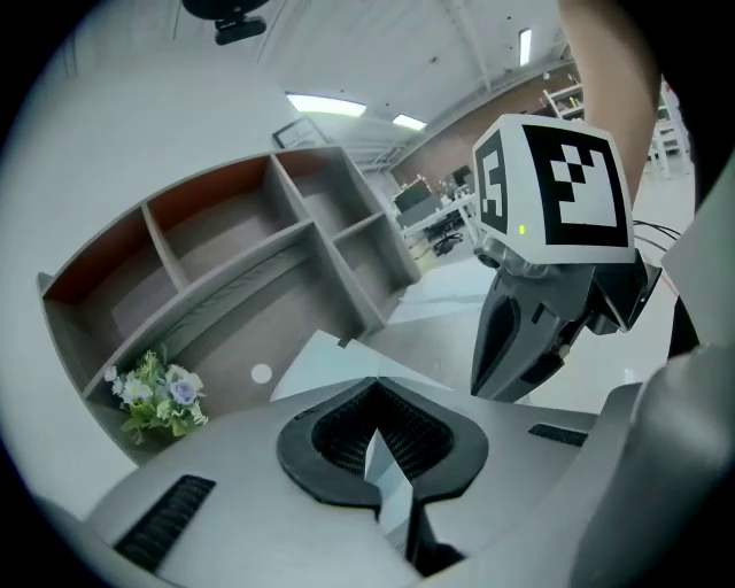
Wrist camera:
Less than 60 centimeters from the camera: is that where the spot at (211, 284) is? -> Yes
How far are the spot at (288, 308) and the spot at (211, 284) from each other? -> 20.5 centimeters
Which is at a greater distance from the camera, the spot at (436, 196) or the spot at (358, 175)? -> The spot at (436, 196)
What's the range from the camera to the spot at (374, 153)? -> 378.0 centimeters
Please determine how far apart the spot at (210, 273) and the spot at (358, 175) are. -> 51.1 centimeters
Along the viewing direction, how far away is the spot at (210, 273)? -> 23.7 centimeters
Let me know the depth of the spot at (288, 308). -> 44.0 centimeters
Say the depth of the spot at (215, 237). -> 33.8 centimeters
